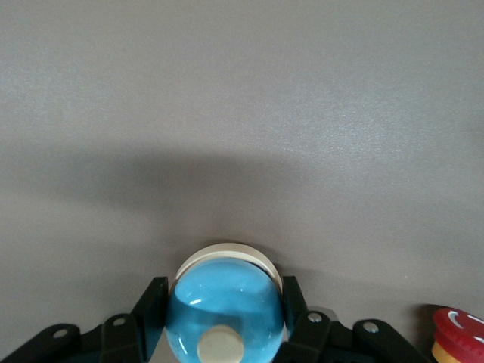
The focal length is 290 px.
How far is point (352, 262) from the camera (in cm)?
16.5
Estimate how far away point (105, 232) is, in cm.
17.1
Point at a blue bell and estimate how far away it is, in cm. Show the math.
Position in the image: (224, 306)
Opposite edges: (169, 302), (282, 302)
Span in the image = 282 − 169 = 113 px
Actual span ≈ 5.3 cm
Distance = focal length × actual span / span in the image = 290 × 5.3 / 113 = 13.6 cm
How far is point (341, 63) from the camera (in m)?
0.15
